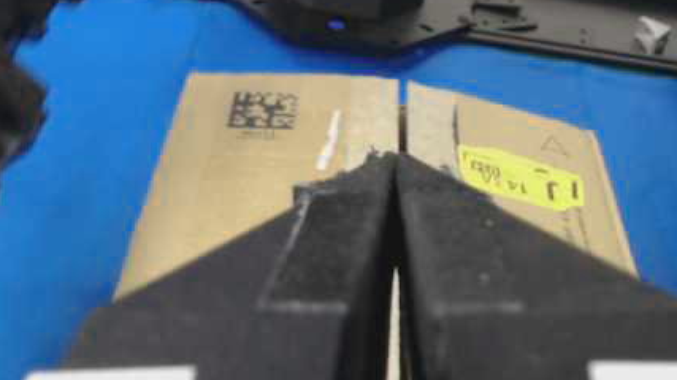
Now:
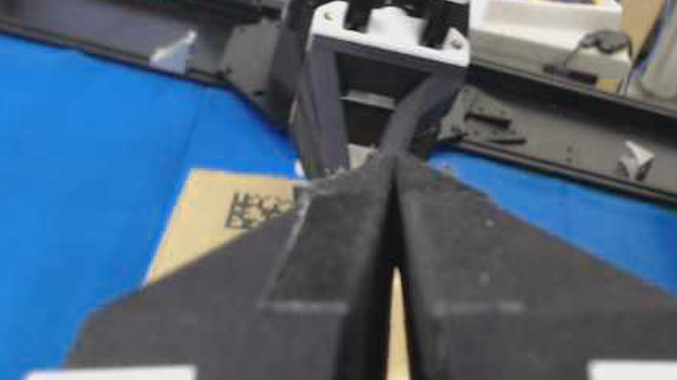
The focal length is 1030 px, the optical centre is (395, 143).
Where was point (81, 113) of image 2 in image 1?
[78, 37]
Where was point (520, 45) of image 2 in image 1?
out of view
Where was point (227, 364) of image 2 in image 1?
on the gripper
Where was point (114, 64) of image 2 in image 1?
out of view
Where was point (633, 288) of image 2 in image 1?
on the gripper
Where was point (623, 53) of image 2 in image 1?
out of view
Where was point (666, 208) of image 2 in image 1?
out of view
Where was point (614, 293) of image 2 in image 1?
on the gripper
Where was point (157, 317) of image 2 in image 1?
on the gripper
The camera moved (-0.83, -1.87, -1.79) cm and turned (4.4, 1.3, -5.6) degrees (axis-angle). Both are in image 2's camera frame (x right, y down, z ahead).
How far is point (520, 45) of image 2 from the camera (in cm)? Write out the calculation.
In image 1: out of view, so can't triangulate
Depth ~ 122.4 cm
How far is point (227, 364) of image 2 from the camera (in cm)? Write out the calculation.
In image 1: it moves with the camera, so can't triangulate
Depth ~ 8.7 cm
